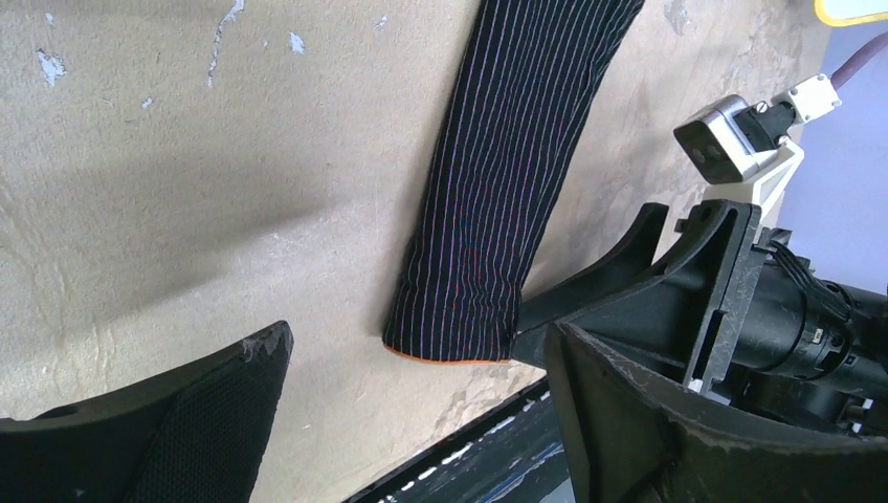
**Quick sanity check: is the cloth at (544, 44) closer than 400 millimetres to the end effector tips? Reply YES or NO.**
YES

